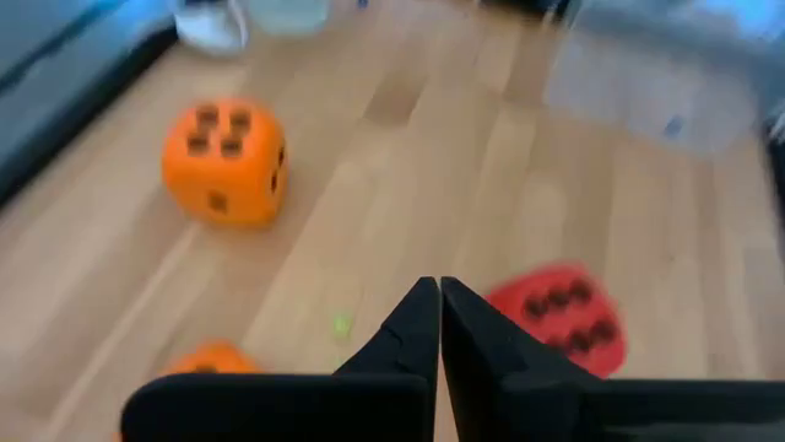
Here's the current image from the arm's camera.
In the wrist camera view, aligning the jaws with the red die at [555, 301] takes a move of 11.6 centimetres to the right and 10.9 centimetres down.
Pointing the fingers straight at the tiny translucent orange die at [225, 151] calls for a shift of 14.3 centimetres to the left and 0.5 centimetres up.
Along the tool axis, the red die at [555, 301] sits beyond the tool tip by 18.0 centimetres.
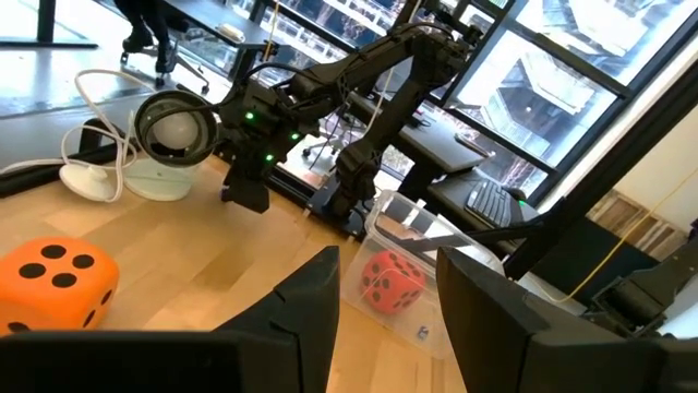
In the wrist camera view, aligning the jaws with the orange die takes a move of 27.4 centimetres to the left and 11.2 centimetres down.
Along the tool axis, the orange die sits beyond the tool tip by 17.4 centimetres.
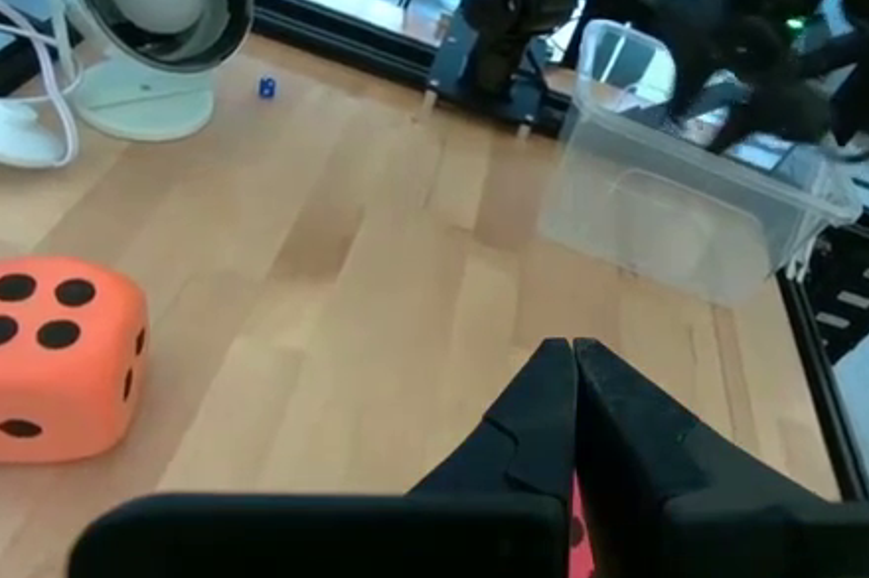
In the wrist camera view, aligning the jaws with the orange die takes a move of 22.5 centimetres to the left and 9.4 centimetres down.
Along the tool axis, the orange die sits beyond the tool tip by 15.0 centimetres.
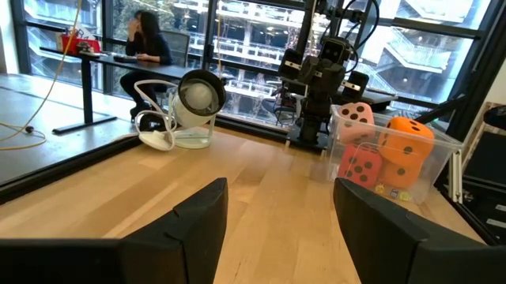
Along the tool axis, the red die at [362, 160] sits beyond the tool tip by 35.4 centimetres.
